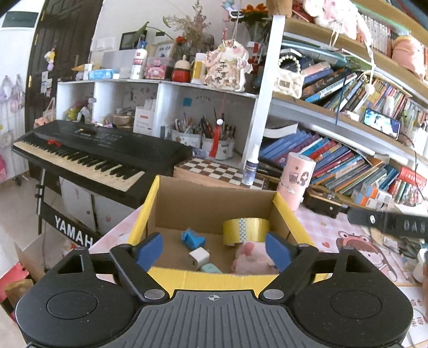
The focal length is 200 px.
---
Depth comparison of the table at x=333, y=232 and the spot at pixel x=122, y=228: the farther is the table at x=333, y=232.
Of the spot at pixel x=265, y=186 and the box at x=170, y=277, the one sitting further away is the spot at pixel x=265, y=186.
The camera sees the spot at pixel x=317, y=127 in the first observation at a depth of 0.619 metres.
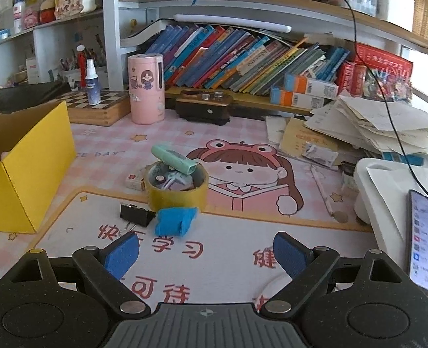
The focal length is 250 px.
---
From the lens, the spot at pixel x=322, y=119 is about 0.549 metres away.
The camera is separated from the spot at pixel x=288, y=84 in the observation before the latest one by 0.578 metres.
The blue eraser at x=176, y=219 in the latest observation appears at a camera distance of 0.285 metres.
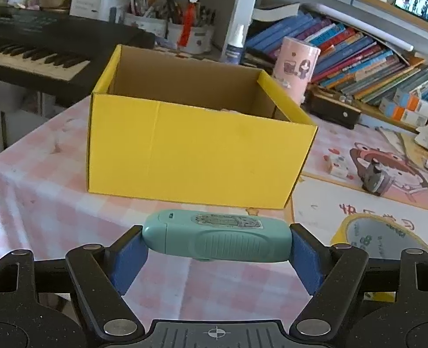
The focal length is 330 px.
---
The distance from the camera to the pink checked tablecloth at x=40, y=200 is 0.329 metres.
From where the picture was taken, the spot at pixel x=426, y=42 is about 0.798 metres away.
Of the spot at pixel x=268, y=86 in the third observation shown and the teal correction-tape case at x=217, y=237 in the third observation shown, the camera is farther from the spot at pixel x=268, y=86 in the third observation shown.
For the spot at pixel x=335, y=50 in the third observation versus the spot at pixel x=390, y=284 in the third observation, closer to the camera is the spot at pixel x=390, y=284 in the third observation.
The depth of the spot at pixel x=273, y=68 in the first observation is 0.559 metres.
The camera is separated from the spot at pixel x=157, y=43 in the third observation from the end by 0.887 metres.
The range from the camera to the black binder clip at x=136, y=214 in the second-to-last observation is 0.300 metres.
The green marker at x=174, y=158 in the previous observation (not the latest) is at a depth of 0.330 metres.
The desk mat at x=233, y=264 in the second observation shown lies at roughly 0.262 metres from the camera.
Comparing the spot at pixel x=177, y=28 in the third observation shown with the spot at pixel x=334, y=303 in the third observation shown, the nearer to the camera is the spot at pixel x=334, y=303 in the third observation shown.
